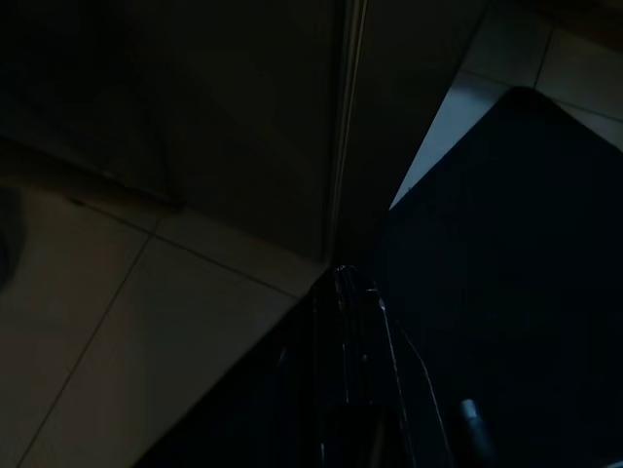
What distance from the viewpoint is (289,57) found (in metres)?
0.247

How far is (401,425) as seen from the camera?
6.4 centimetres

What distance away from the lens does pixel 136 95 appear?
392 millimetres

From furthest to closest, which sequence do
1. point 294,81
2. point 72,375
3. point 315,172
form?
point 72,375 > point 315,172 > point 294,81

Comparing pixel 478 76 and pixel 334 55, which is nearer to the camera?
pixel 334 55

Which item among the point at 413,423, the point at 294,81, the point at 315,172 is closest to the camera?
the point at 413,423

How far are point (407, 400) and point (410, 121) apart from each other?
0.728ft

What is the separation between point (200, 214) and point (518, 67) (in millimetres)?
766

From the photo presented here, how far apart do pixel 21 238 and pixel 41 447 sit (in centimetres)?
39.9

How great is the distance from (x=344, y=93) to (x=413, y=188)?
0.558 meters

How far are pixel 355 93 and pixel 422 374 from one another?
0.215 m

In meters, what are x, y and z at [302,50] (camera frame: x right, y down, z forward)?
(-0.009, -0.110, 0.237)

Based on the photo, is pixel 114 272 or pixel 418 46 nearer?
pixel 418 46

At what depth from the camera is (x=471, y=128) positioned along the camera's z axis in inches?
32.83

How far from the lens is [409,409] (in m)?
0.066

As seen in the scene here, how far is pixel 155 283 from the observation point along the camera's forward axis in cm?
76.7

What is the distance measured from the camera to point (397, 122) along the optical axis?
26.5cm

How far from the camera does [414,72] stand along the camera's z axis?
0.218 meters

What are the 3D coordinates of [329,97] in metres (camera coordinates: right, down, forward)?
(0.009, -0.093, 0.270)

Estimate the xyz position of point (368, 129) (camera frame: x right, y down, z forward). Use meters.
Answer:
(0.038, -0.075, 0.285)

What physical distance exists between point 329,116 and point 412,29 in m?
0.107

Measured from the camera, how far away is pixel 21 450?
26.11 inches
